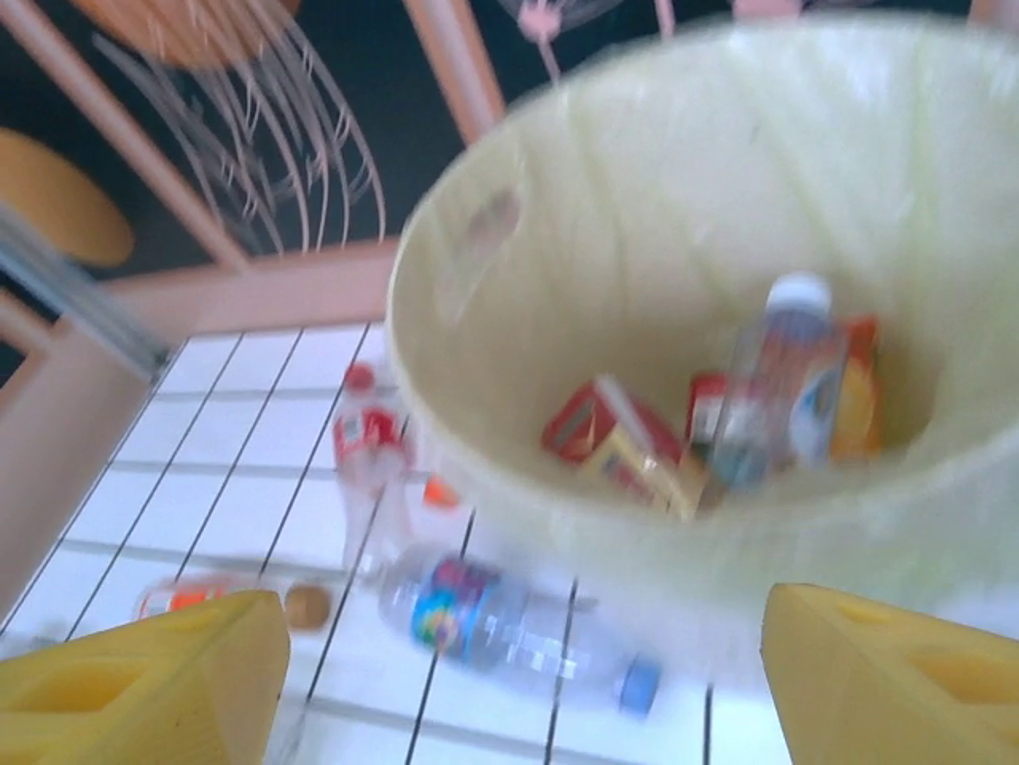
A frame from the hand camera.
**Question:** Which horizontal direction does the bottle at pixel (465,609) take toward the white cap at pixel (804,290) in this image, right or left?
**Answer:** right

**Question:** To end up at the crinkled liner at pixel (709,163), should the bottle at pixel (465,609) be nudged left or right?
**Answer:** right

**Question:** Hey, quick question: would the bottle at pixel (465,609) be narrow enough for the gripper if the fingers open to 50mm? (yes/no)
**Answer:** No.

**Question:** is the crinkled liner at pixel (709,163) down or up from the bottle at pixel (465,609) in the frame
**Answer:** up

**Question:** With respect to the picture, does the bottle at pixel (465,609) head down or up to reach the white cap at pixel (804,290)?
**Answer:** up

